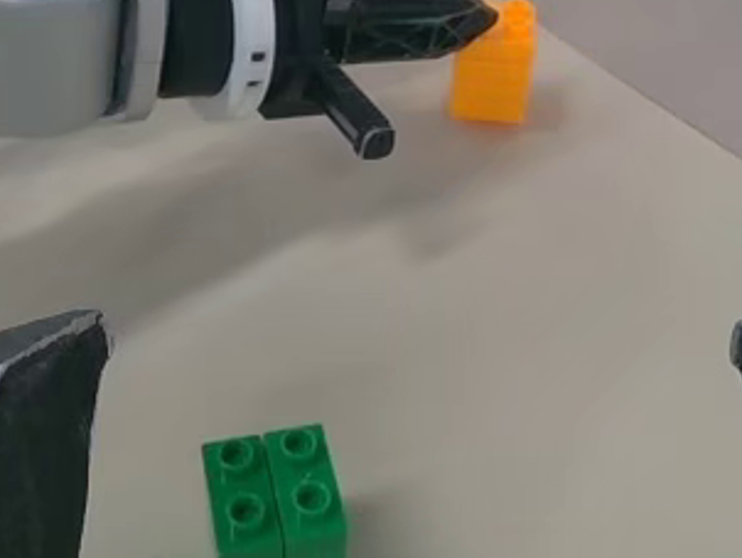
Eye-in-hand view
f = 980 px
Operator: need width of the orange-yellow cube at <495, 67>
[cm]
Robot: roughly 3.0cm
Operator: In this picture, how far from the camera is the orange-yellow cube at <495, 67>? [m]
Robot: roughly 0.381m
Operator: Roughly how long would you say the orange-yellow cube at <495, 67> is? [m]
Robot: roughly 0.046m
